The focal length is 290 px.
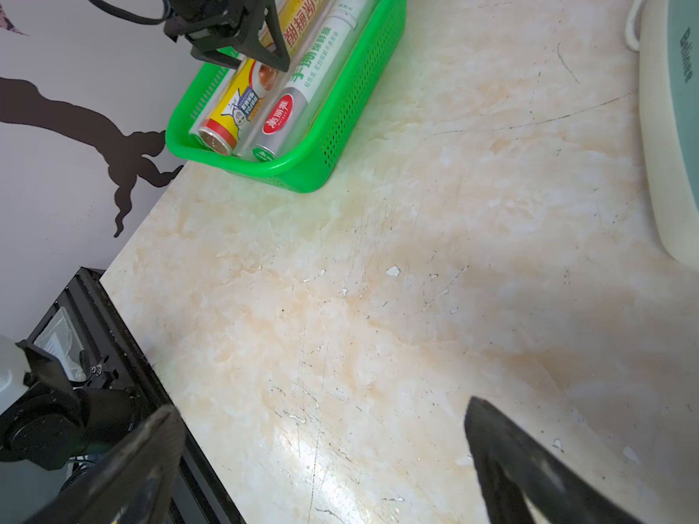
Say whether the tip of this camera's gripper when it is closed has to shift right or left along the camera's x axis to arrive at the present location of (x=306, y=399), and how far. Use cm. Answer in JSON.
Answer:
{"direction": "left", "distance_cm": 3.5}

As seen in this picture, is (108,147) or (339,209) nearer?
(339,209)

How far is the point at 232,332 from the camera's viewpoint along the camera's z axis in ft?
1.137

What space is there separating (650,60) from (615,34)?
0.245 ft

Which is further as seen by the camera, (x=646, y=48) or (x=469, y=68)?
(x=469, y=68)

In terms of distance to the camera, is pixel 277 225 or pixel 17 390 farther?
pixel 277 225

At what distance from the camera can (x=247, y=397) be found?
12.31 inches

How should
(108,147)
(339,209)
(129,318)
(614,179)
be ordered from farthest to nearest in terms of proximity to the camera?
(108,147) > (129,318) > (339,209) > (614,179)

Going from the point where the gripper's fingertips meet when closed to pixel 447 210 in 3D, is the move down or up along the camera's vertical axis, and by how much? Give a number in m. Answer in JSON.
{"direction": "up", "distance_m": 0.098}

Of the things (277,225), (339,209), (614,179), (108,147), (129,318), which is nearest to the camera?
(614,179)

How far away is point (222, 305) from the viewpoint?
366 mm

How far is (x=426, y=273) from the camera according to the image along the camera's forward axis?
29.9 cm

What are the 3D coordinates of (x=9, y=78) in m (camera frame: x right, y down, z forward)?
(-0.462, -0.232, 0.347)

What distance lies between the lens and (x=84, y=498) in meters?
0.057

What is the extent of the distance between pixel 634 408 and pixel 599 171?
18.1 cm

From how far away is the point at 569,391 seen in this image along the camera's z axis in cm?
23.6

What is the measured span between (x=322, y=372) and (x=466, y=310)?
0.486 ft

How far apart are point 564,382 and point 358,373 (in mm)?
159

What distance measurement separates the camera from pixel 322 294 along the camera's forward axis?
327 millimetres

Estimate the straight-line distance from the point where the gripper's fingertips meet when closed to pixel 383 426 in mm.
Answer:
192

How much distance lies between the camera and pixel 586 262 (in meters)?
0.260

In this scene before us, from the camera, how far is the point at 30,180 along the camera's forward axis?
40.4 centimetres

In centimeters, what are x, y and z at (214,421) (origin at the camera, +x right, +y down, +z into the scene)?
(-14.9, 16.3, 31.5)

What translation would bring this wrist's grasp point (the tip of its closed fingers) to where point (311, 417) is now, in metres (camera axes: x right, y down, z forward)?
(-0.029, 0.091, 0.188)

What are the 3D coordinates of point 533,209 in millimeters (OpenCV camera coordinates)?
(169, -46, 289)

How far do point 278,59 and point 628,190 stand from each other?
34.9cm

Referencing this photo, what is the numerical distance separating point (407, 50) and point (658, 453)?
18.14 inches
